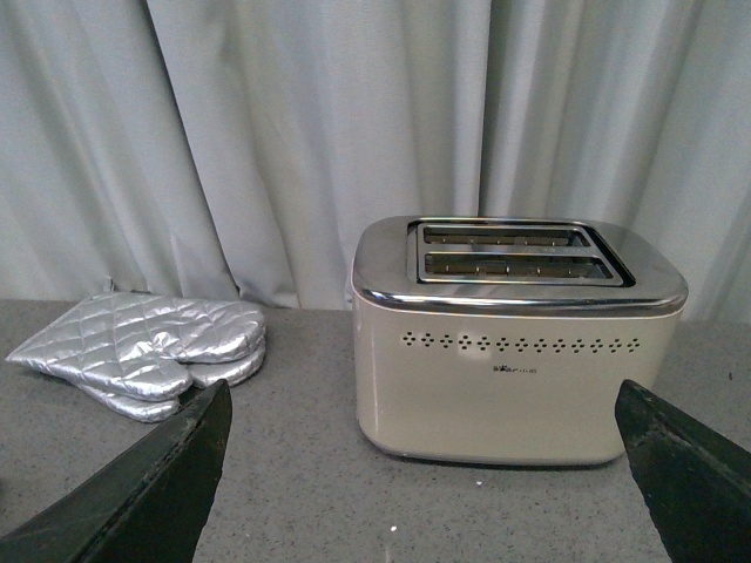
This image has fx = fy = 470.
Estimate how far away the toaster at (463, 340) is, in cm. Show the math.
Real size ≈ 22.7 cm
Endpoints: (354, 338), (668, 344)
Size in the image = sqrt((668 - 354)^2 + (344 - 338)^2) = 314 px
Depth = focal length * real size / size in the image = 470 * 22.7 / 314 = 34.0 cm
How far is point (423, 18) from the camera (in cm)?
46.3
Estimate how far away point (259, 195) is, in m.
0.558
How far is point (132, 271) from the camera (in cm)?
64.7
